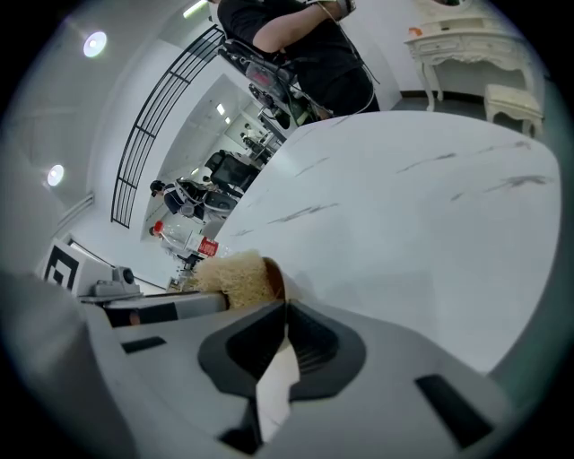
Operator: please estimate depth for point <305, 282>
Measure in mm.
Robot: 158 mm
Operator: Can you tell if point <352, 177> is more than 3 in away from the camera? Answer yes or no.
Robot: yes
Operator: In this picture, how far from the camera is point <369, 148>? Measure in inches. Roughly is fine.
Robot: 7 in
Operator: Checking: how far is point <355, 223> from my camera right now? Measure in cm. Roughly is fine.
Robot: 14 cm
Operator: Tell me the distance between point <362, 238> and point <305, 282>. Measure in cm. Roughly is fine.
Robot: 8 cm
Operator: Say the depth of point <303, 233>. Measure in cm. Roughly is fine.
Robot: 20 cm
